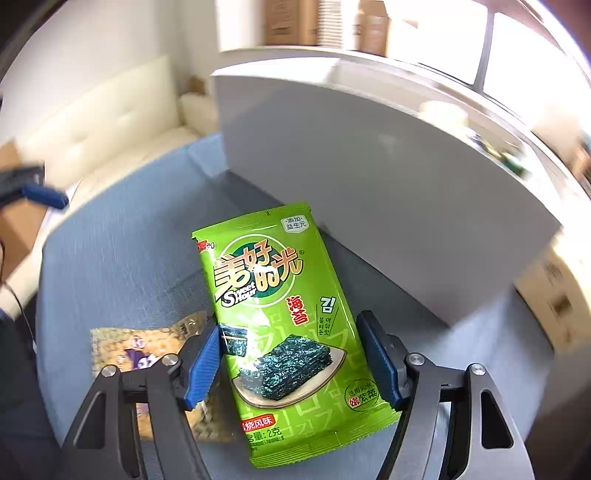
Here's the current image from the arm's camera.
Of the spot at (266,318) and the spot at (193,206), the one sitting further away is the spot at (193,206).
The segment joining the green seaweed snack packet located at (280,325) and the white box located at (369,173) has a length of 9cm.
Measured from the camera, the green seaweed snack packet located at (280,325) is 11cm away.
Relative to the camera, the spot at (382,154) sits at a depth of 10cm.
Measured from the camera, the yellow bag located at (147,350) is 11cm away.
